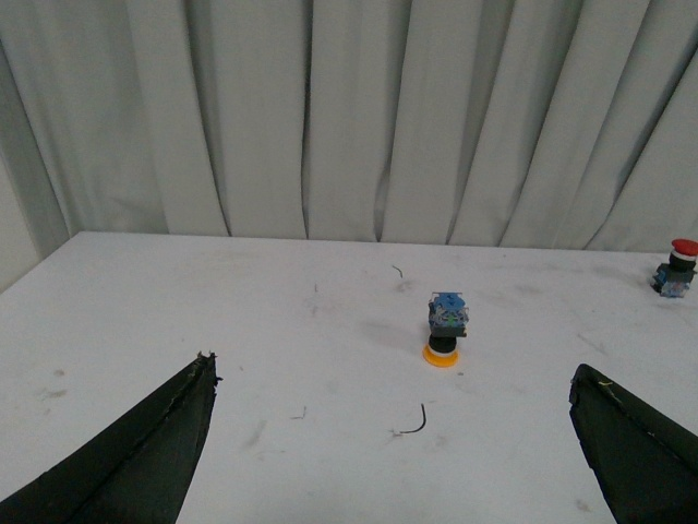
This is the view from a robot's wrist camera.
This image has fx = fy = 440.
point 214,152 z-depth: 622 mm
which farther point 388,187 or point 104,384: point 388,187
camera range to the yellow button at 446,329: 439 mm
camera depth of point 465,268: 645 mm
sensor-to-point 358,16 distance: 506 mm
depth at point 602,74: 521 mm
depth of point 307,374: 450 mm
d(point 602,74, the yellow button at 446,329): 370 mm
